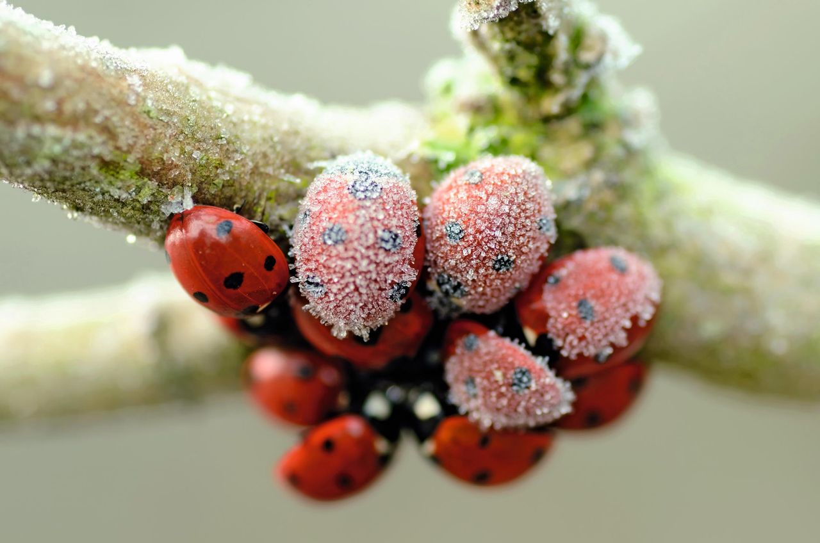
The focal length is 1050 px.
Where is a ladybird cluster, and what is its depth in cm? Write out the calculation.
Pixel: (432, 337)
Opposite edges: (182, 283), (641, 345)
Size in pixels = sqrt((641 - 182)^2 + (345 - 283)^2) = 463 px
Physical size: about 1.9 cm
Distance = focal length * physical size / size in pixels = 1050 * 1.9 / 463 = 4.3 cm
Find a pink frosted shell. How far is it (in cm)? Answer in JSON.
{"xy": [357, 243], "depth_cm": 3.8}
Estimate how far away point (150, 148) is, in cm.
3.7
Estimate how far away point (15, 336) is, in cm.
5.7
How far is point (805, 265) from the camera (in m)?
0.050
